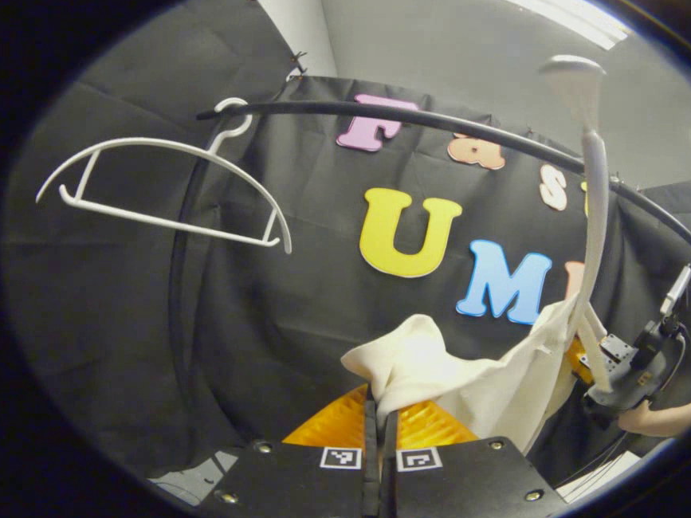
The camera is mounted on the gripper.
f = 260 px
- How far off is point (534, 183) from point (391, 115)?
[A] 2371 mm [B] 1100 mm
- [B]
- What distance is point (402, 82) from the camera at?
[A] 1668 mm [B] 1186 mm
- [A]
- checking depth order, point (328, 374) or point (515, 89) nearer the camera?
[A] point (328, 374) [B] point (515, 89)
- [A]
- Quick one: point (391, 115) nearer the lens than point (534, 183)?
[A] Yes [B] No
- [A]
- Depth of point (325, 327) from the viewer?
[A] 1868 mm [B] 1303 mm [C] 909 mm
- [C]
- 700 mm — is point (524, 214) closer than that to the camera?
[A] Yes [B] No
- [B]
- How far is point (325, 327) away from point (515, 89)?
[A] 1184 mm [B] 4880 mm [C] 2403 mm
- [C]
